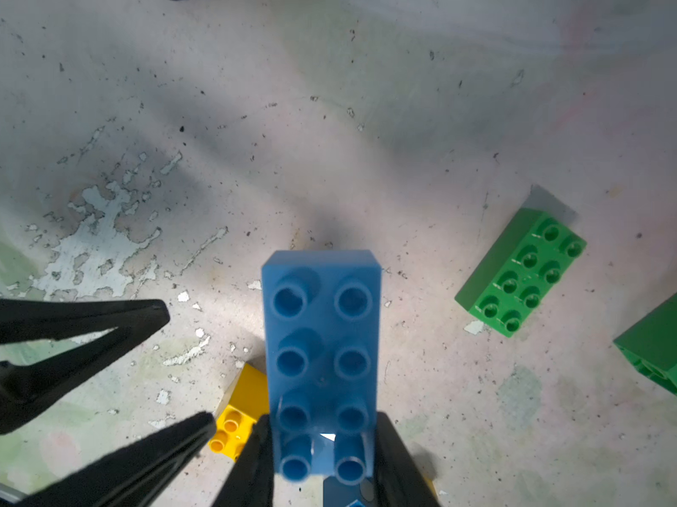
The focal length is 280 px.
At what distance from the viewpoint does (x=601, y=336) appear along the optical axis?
206mm

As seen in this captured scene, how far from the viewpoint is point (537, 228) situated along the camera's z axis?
16.8 centimetres

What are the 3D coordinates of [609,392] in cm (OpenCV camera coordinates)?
(19.1, 9.2, 21.6)

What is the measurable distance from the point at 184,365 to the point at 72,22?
0.648 ft

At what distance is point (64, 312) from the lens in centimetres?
9.6

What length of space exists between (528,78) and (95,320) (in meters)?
0.235

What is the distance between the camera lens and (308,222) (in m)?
0.176

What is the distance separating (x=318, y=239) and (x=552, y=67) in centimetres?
15.3

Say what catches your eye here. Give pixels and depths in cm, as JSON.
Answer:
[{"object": "light-blue oblong brick", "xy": [321, 334], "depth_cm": 8.0}]

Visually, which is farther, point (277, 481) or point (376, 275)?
point (277, 481)

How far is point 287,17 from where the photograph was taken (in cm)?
15.2

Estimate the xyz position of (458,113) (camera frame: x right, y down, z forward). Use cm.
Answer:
(6.6, -7.3, 16.8)

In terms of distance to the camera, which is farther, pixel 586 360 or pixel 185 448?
pixel 586 360

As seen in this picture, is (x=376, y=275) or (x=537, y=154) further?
(x=537, y=154)

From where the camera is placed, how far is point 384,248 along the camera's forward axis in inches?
7.21

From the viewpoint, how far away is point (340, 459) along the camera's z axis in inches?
3.19

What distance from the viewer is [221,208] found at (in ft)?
0.560

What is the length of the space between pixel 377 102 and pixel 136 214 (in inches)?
6.18
